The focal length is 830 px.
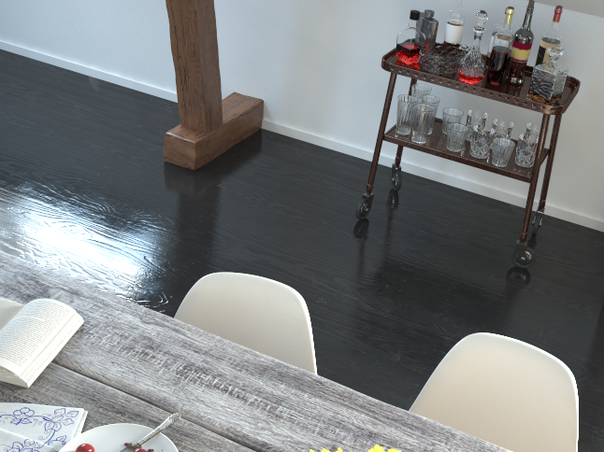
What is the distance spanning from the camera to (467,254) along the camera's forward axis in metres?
3.49

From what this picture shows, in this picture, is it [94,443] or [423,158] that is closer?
[94,443]

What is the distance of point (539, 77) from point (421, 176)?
1097 millimetres

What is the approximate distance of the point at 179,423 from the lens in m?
1.47

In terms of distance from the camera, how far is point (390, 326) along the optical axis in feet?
9.93

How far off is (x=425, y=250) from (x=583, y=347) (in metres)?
0.80

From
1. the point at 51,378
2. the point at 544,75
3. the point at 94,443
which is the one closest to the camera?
the point at 94,443

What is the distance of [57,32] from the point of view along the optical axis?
4.80m

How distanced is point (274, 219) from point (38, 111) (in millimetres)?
1531

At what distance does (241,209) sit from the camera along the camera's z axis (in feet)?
12.0

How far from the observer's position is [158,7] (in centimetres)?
440

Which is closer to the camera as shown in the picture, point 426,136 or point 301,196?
point 426,136

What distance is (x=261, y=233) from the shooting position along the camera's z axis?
3.52m

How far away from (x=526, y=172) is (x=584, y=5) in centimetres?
73

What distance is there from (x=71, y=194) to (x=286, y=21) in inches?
52.1

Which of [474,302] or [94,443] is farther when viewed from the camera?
[474,302]

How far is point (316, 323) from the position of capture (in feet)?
9.87

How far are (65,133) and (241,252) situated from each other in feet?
4.38

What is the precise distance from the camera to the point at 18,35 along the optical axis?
4949 millimetres

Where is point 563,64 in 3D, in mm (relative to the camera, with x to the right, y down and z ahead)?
(1130, -698, 3522)

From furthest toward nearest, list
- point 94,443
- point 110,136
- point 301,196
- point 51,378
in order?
point 110,136
point 301,196
point 51,378
point 94,443

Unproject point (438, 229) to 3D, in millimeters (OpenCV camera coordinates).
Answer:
(610, 15, 3654)

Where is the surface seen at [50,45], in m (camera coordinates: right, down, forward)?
(-1.43, -1.03, 4.87)
